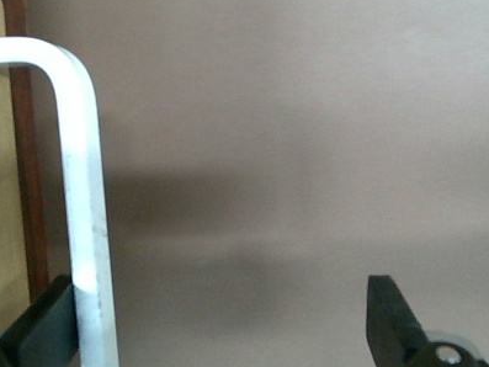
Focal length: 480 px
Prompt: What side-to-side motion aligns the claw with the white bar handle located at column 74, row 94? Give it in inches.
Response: Approximately 1.8 in left.

